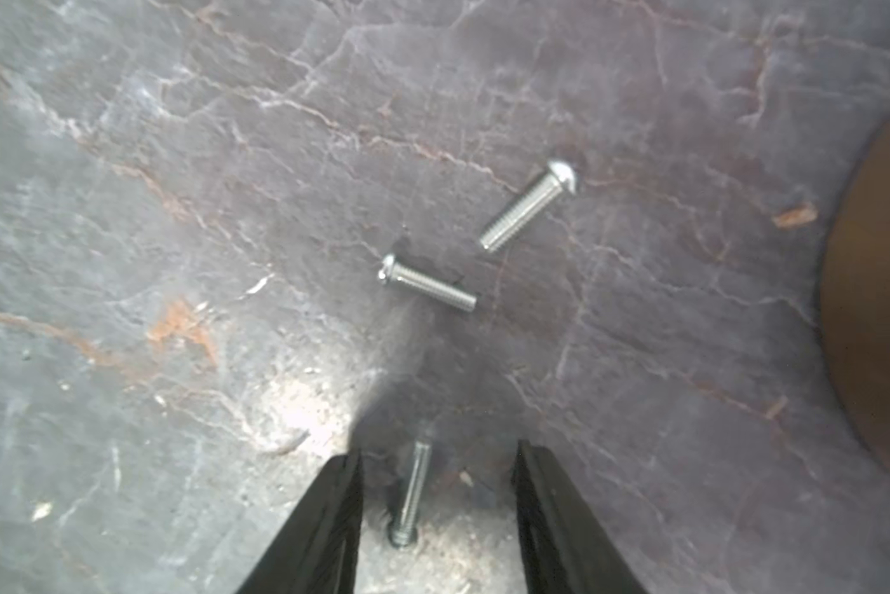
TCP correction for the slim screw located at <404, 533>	left by 0.009 m, then down by 0.014 m
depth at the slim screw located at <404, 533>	0.100 m
